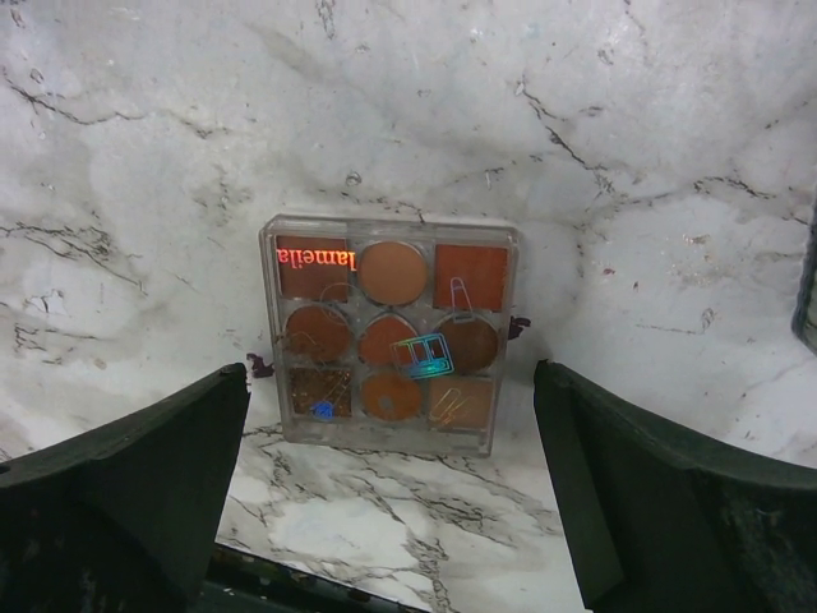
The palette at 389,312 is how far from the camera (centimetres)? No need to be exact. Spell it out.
fourteen centimetres
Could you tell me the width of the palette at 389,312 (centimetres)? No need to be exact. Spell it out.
seven centimetres
